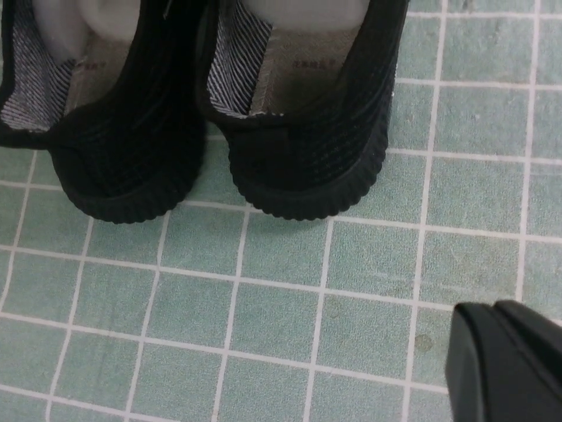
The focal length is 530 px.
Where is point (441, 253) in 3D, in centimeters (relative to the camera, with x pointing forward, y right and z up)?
(27.5, 8.3, -2.2)

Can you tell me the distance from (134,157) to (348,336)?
142mm

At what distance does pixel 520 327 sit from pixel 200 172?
23.8cm

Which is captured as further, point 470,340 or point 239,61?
point 239,61

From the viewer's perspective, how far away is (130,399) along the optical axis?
0.292 metres

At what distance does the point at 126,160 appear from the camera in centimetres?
26.2

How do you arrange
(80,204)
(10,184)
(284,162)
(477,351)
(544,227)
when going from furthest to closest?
(10,184) → (80,204) → (544,227) → (284,162) → (477,351)

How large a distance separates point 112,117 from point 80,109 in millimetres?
17

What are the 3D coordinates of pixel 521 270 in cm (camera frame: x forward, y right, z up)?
(26.5, 11.9, -2.9)

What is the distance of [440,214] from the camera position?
279 mm

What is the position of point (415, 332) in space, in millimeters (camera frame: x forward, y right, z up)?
(269, 68, -61)

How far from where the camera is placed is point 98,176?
25.9 centimetres

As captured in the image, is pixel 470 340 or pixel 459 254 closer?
pixel 470 340

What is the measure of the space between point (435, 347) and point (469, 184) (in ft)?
0.281

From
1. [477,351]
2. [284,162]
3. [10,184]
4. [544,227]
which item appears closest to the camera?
[477,351]

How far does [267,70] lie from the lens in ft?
0.952

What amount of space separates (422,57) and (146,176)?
0.542 ft

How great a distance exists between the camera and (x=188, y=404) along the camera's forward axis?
28.5 centimetres

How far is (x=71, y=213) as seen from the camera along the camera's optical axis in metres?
0.325

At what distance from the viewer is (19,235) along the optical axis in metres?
0.330

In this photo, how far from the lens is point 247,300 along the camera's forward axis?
11.44 inches

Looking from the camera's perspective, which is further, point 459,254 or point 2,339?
point 2,339

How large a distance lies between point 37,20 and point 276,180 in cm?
15.4
